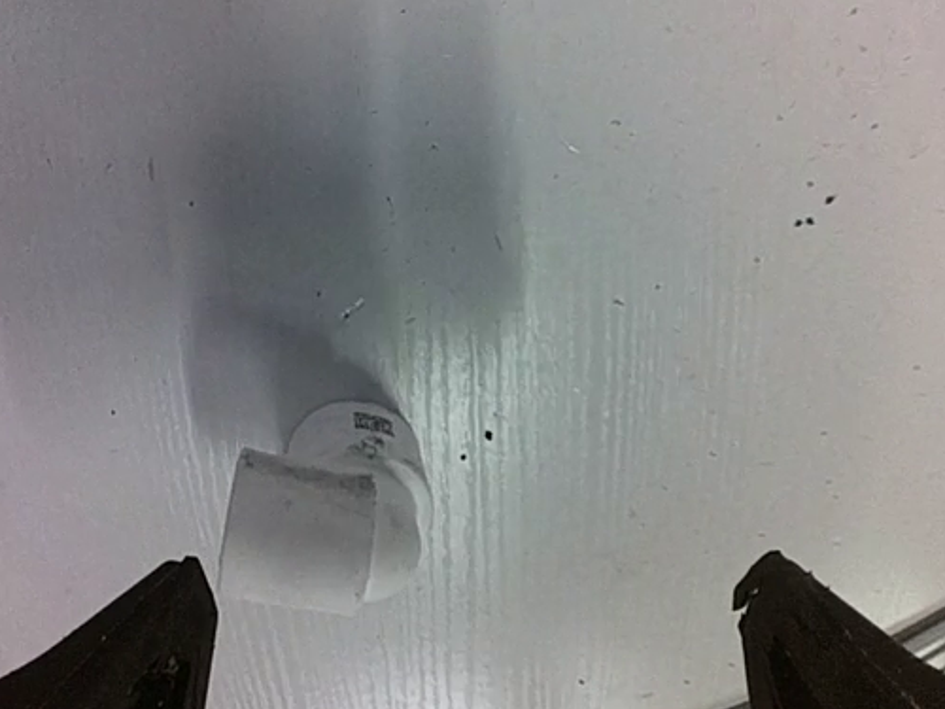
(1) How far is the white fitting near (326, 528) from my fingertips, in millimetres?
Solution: 41
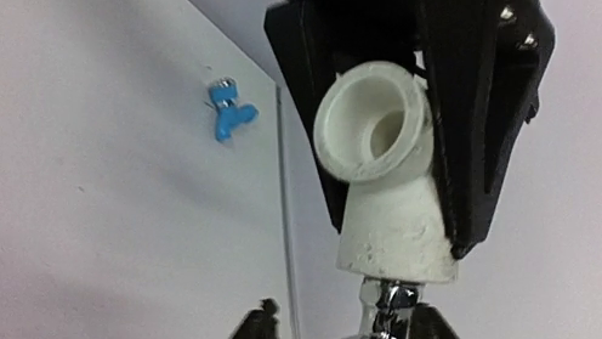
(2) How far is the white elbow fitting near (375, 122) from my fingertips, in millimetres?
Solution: 56
